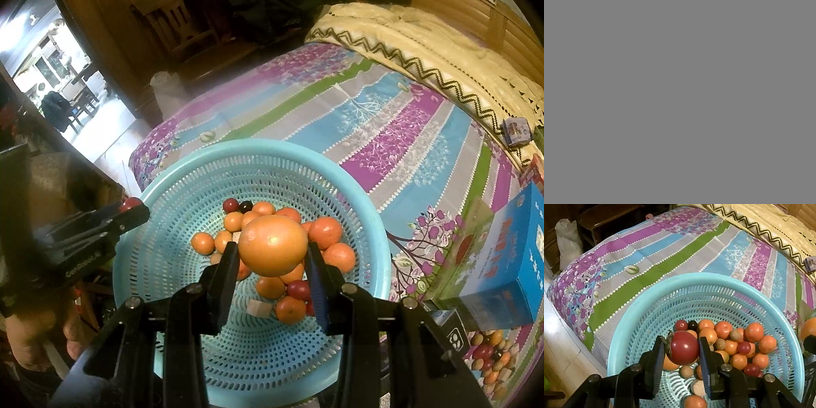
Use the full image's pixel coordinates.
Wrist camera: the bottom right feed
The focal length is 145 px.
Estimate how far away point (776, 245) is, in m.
0.619
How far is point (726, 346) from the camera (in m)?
0.280
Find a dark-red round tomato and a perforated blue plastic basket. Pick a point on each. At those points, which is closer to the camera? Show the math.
Dark-red round tomato: at (684, 348), depth ≈ 10.5 cm
Perforated blue plastic basket: at (627, 317), depth ≈ 18.8 cm
Compare the depths: 10.5 < 18.8
Closer: dark-red round tomato
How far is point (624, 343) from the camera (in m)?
0.173
